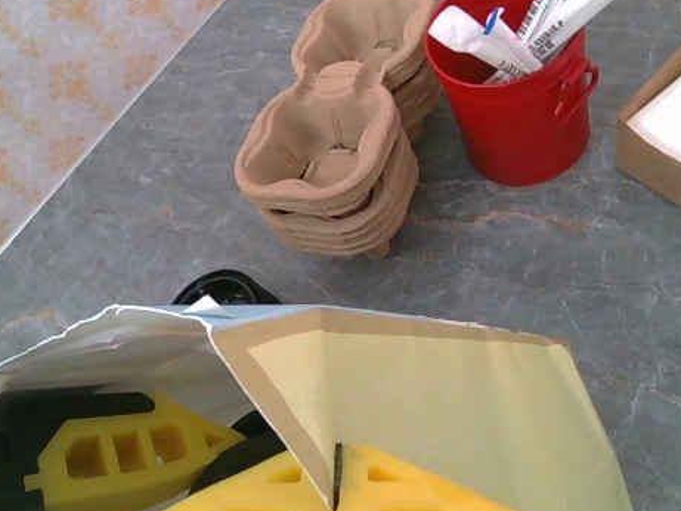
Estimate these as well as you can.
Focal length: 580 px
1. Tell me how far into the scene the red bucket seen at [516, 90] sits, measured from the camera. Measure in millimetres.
Approximately 337 millimetres.
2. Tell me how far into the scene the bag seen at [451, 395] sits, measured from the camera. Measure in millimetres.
Approximately 142 millimetres.
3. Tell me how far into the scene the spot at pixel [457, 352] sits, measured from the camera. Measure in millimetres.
Approximately 154 millimetres.
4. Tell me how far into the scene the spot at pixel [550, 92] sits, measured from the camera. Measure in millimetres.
Approximately 345 millimetres.
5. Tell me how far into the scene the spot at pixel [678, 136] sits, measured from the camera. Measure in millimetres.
Approximately 350 millimetres.
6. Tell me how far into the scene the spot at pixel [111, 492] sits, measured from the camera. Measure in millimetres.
Approximately 139 millimetres.
